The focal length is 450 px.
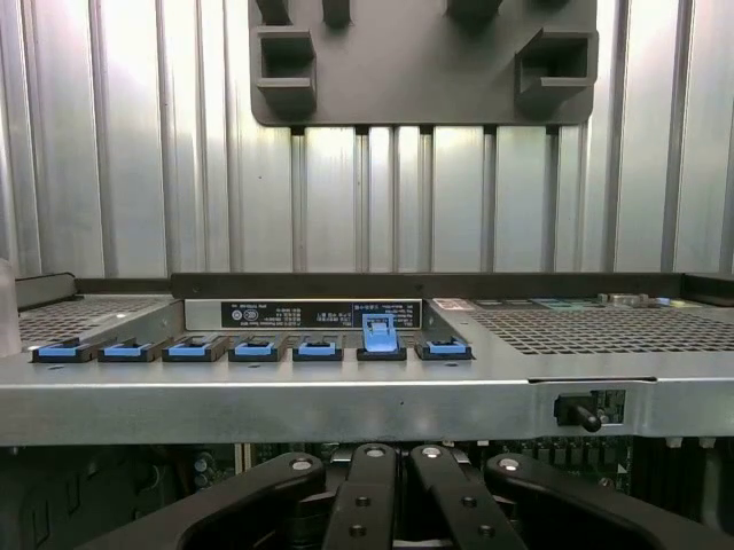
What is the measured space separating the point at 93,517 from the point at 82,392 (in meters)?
0.105

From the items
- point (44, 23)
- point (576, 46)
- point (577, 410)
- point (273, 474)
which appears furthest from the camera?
point (44, 23)

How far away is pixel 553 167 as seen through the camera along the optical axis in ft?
0.933

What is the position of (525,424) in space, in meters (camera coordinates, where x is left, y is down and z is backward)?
(-0.044, 0.039, -0.123)

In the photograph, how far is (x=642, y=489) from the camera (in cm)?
28.5

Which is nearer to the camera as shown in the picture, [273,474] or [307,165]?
[273,474]

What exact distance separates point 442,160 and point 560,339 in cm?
15.2

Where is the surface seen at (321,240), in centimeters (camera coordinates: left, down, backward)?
(2.8, -2.6, -28.5)

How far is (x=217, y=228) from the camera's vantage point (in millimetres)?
282

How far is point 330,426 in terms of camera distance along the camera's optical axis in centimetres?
12.1

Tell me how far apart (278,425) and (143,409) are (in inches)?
1.41

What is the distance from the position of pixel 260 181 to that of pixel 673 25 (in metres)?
0.274

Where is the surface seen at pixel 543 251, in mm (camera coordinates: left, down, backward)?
(-113, -19, -288)

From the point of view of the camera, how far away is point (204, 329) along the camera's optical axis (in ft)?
0.891

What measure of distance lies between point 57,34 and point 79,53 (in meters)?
0.016

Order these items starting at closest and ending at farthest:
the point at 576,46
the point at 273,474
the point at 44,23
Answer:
the point at 273,474 < the point at 576,46 < the point at 44,23

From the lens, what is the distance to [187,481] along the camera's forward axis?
10.64 inches

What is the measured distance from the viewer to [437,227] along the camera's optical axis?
286 millimetres

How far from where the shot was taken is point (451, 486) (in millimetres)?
91

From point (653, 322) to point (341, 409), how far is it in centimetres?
16.0

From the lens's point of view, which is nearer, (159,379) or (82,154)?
(159,379)

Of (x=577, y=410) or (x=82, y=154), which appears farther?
(x=82, y=154)

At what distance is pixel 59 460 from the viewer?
0.164m
